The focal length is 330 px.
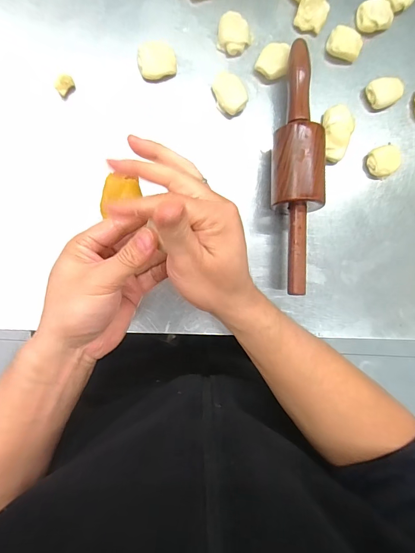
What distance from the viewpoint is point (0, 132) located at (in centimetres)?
40.3

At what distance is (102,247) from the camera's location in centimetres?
28.8

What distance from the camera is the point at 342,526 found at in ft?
0.733

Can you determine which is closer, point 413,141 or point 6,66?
point 6,66

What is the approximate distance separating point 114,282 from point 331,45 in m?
0.422

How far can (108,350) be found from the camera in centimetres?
29.1

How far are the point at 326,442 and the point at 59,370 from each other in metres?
0.262

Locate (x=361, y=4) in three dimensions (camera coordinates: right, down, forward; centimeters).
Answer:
(20.1, -35.4, 45.9)

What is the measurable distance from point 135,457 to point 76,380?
0.088 metres

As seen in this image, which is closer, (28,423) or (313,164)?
(28,423)

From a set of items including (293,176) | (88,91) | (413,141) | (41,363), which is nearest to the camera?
(41,363)

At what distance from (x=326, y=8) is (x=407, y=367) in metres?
1.680

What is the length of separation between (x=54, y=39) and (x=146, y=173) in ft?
0.957

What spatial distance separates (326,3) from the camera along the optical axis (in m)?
0.444

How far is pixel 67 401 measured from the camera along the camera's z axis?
11.20 inches

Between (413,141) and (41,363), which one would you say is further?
(413,141)

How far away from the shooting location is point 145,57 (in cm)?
41.1

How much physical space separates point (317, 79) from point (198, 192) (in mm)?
312

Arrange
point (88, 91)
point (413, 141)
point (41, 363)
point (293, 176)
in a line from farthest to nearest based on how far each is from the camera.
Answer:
point (413, 141), point (88, 91), point (293, 176), point (41, 363)

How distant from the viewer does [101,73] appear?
0.420 m

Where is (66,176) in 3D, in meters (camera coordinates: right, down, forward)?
(-0.184, -0.130, 0.438)

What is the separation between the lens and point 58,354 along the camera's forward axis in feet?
0.865

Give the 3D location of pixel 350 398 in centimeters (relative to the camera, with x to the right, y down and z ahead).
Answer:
(13.2, 11.3, 30.4)
